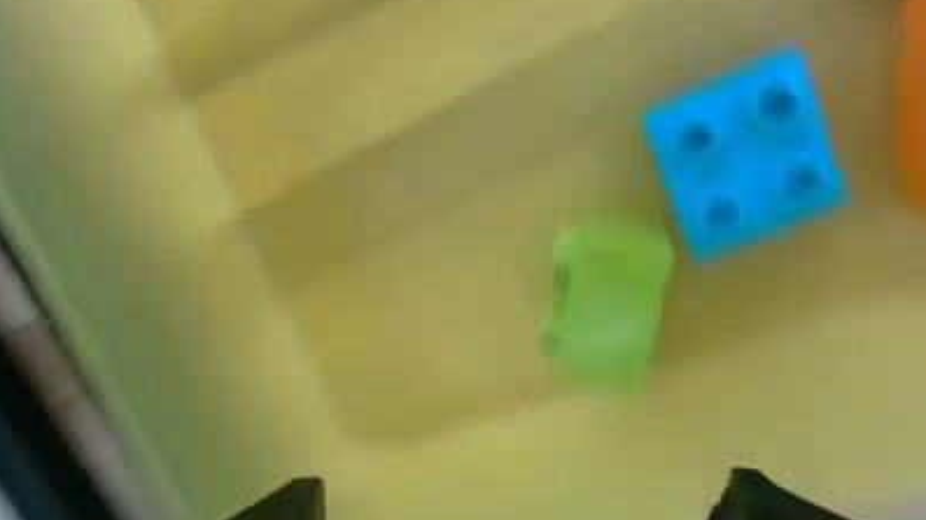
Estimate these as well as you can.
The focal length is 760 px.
Question: What width must the gripper clear to close on the green block @ (609, 301)?
Answer: I'd put it at 2.2cm.

Question: Compute the norm of the vector from the blue block @ (747, 150) to the green block @ (609, 301).
Answer: Straight line: 3.9cm.

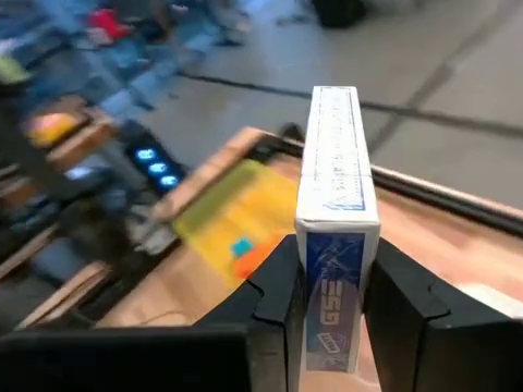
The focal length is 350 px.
Question: What width must the gripper clear to close on the blue-and-white card box?
Answer: I'd put it at 1.7cm.

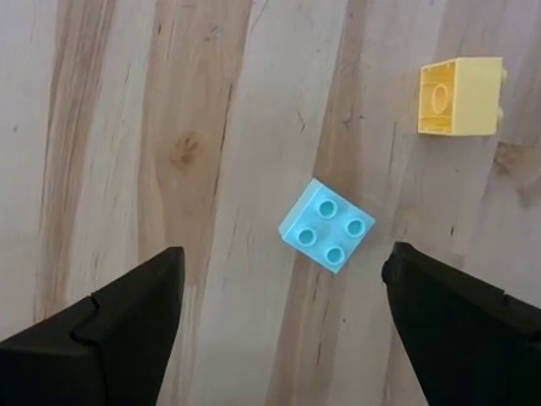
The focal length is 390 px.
Question: What width must the gripper clear to close on the yellow block @ (460, 96)?
Answer: I'd put it at 3.5cm.

